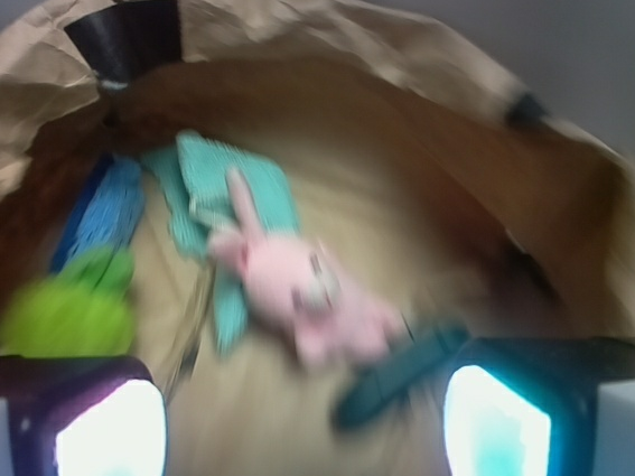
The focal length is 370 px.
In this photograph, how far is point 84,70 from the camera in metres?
0.113

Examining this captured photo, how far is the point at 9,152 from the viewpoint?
3.94 inches

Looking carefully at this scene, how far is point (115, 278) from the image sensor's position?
0.136 meters

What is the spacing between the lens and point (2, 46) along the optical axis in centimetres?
9.7

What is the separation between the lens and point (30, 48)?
0.328ft

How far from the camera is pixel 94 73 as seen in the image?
116mm

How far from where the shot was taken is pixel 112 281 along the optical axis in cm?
13.5

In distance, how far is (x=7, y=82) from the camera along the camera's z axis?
0.096 metres
